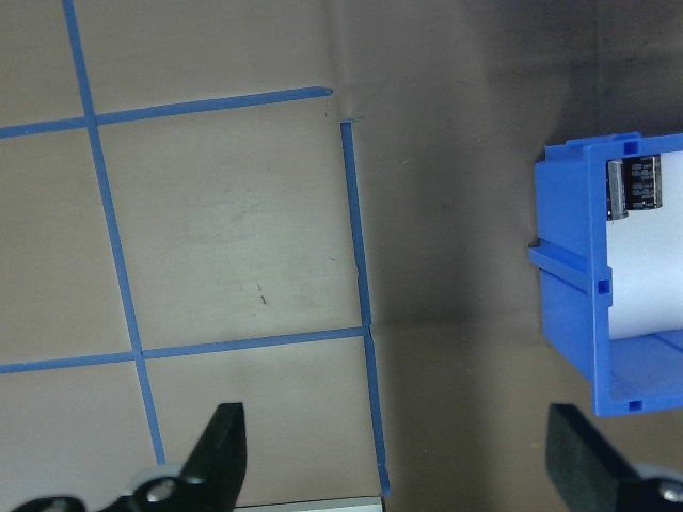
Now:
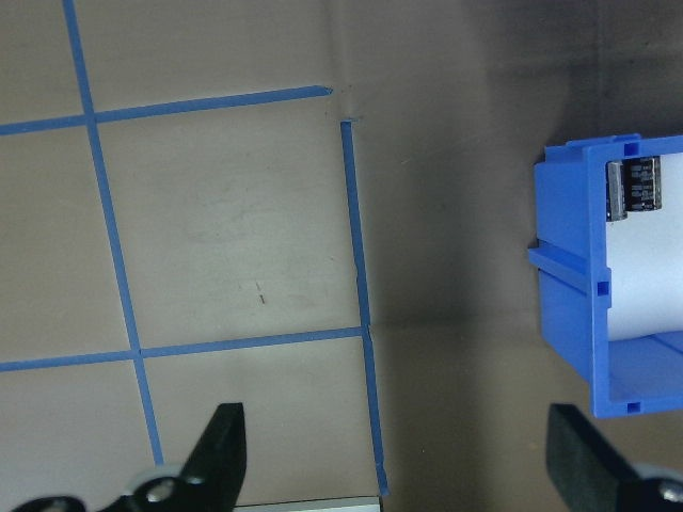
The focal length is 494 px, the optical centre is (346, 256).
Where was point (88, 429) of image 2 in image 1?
[90, 430]
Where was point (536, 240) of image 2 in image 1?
[537, 239]
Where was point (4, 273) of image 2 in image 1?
[6, 275]
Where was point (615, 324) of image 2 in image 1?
[616, 323]
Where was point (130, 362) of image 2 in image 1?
[132, 363]
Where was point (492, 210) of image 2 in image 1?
[493, 210]
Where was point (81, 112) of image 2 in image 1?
[82, 114]
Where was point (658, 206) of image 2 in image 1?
[659, 204]
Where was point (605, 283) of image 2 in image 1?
[606, 281]
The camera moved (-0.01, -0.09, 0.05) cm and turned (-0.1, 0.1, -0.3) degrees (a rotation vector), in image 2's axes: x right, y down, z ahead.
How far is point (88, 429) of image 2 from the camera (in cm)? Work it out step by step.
In image 1: (90, 430)
Lens distortion: small
Without the rotation = (90, 430) rotated by (0.1, -0.1, 0.3) degrees = (88, 428)
Shift in y = 428 − 429 = -1 px, too small to triangulate
Depth ≈ 53.6 cm
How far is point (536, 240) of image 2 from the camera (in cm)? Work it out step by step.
In image 1: (537, 239)
Lens distortion: small
Without the rotation = (537, 239) rotated by (0.1, -0.1, 0.3) degrees = (536, 239)
Shift in y = 239 − 240 = -1 px, too small to triangulate
Depth ≈ 48.3 cm
